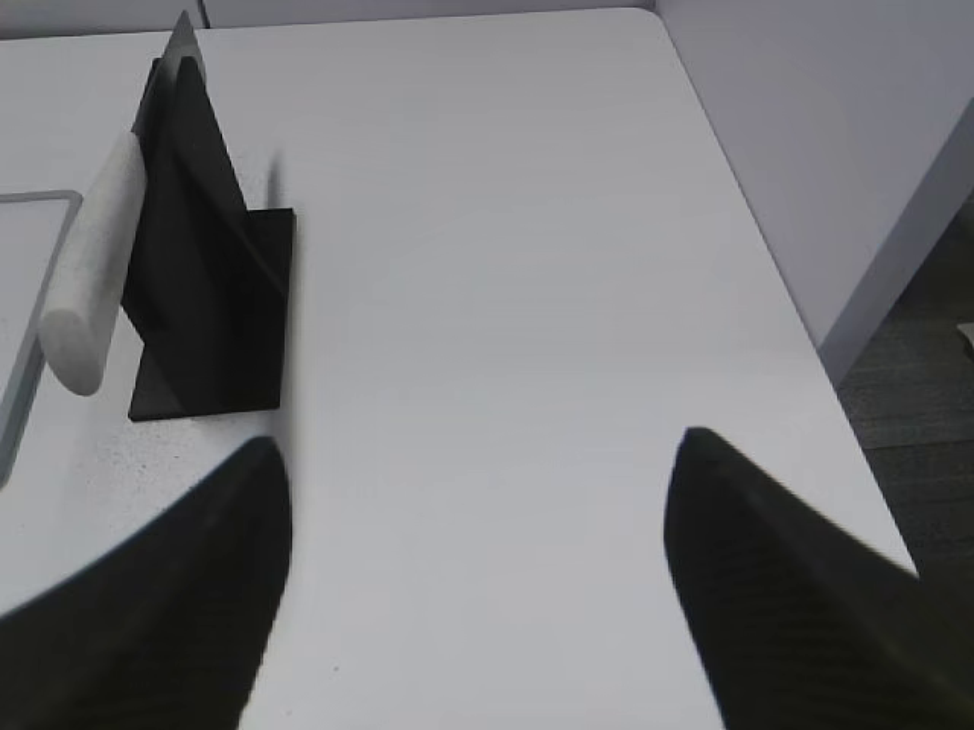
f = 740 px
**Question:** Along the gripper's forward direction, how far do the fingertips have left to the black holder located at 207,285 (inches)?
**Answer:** Approximately 10.7 inches

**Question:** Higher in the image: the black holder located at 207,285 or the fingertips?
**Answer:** The black holder located at 207,285

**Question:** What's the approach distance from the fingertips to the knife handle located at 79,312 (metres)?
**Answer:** Approximately 0.143 metres

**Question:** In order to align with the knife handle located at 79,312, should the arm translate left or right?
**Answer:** Left

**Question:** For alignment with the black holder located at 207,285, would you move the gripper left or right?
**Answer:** Left

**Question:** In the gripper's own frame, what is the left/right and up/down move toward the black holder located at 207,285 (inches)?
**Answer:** Left 5.5 inches, then down 2.5 inches

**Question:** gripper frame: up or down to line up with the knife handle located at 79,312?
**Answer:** Down

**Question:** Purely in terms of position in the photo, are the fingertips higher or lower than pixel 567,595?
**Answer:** Higher

